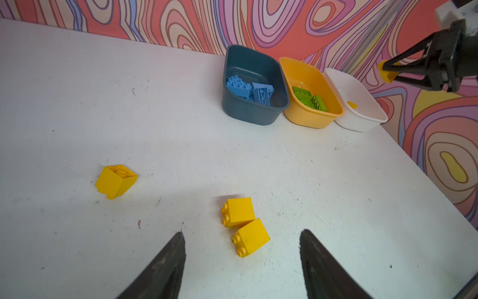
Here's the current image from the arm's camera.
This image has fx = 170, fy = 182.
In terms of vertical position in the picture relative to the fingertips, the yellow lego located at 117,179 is further up.
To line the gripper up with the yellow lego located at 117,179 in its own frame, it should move 16 centimeters to the left and 5 centimeters down.
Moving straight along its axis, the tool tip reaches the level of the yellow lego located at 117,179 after 12 centimeters.
